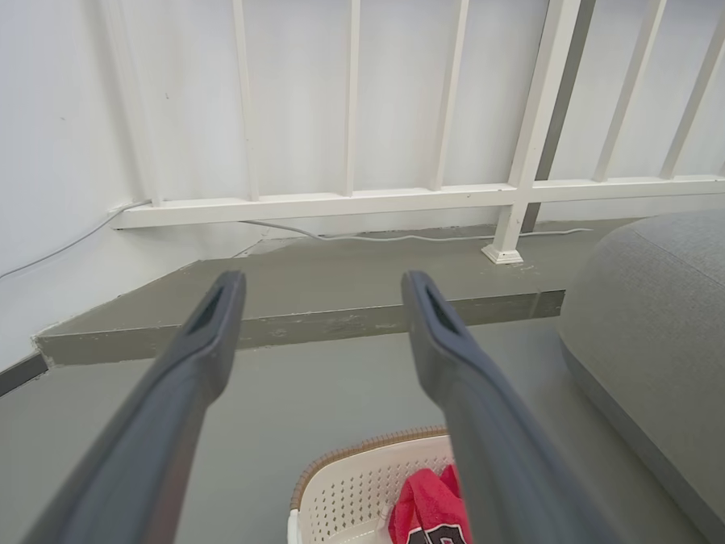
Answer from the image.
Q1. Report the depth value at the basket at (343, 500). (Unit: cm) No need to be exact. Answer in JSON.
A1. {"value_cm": 49}

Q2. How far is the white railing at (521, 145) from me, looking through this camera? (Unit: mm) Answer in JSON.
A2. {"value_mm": 881}

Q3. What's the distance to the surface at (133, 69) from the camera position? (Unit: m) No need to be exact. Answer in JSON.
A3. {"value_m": 0.61}

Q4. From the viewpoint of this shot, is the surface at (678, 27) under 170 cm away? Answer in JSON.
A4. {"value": true}

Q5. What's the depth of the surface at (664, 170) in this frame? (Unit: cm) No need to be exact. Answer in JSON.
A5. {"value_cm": 100}

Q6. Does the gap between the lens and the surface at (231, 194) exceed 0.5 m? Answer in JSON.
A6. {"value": true}

